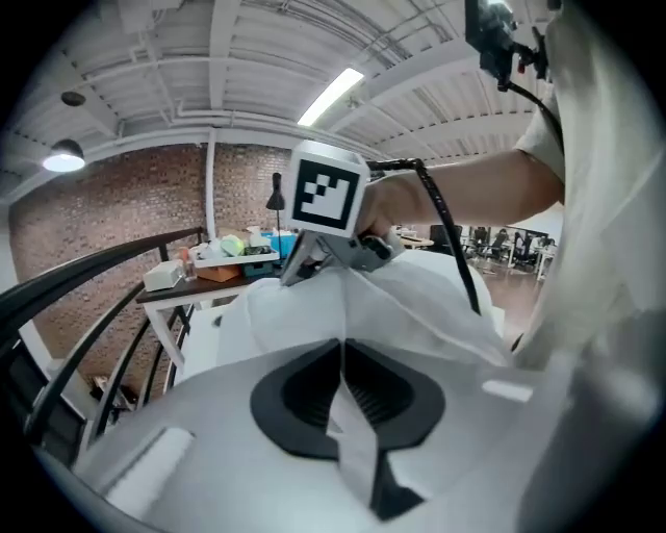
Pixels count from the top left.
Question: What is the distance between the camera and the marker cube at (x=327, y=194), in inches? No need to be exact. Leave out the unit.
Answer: 5

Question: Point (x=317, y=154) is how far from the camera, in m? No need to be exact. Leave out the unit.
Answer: 0.11

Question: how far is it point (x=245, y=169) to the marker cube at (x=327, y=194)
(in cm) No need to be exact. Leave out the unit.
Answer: 301

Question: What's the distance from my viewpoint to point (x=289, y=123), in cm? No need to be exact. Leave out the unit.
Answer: 194

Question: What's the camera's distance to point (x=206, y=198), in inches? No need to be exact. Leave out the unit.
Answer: 74

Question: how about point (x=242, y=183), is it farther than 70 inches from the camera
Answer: Yes

